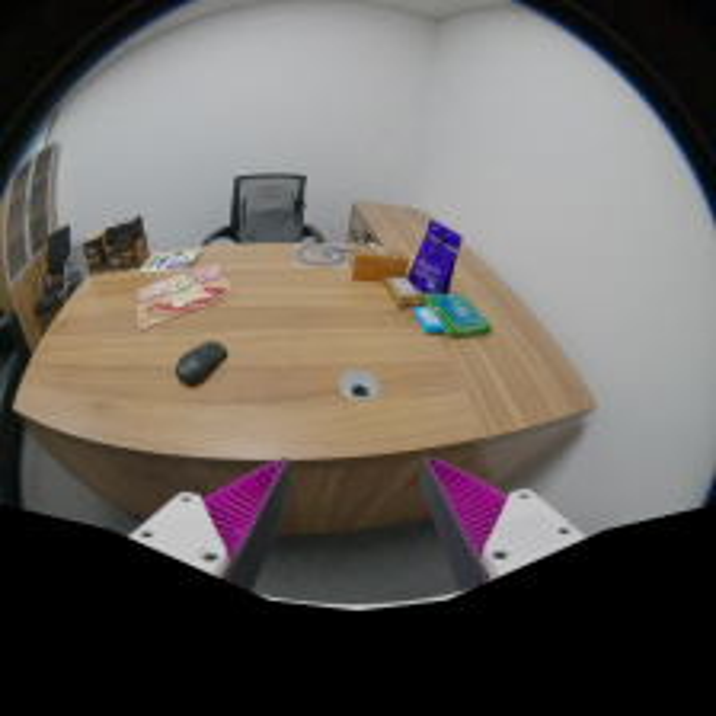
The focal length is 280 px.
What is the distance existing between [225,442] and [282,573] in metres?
0.803

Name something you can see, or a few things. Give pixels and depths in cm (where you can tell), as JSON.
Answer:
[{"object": "office chair", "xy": [266, 212], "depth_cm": 126.9}, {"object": "dark computer mouse", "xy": [199, 362], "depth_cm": 42.3}, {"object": "booklet", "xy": [180, 298], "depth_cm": 57.7}, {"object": "teal book", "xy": [452, 314], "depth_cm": 65.3}, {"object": "wooden table", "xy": [289, 401], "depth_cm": 43.7}, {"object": "round cable grommet", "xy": [359, 388]}]

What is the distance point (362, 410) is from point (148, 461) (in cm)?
38.0

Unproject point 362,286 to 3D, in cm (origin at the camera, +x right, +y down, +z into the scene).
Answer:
(1.2, -18.9, 73.3)

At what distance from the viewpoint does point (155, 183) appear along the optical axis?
127.8 centimetres

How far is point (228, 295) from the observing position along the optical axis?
24.00 inches

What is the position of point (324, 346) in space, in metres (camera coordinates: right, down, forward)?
(-0.066, -0.019, 0.542)

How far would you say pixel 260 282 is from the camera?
673 mm

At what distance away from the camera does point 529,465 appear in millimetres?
832

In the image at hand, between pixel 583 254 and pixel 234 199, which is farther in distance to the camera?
pixel 234 199

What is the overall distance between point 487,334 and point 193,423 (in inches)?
27.21

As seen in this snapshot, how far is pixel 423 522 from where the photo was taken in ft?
3.336

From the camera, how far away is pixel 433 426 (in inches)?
17.69

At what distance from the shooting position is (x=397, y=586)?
797 millimetres

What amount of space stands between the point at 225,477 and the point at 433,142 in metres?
1.996

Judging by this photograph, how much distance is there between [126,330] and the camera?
1.541ft

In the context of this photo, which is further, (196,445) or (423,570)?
(423,570)
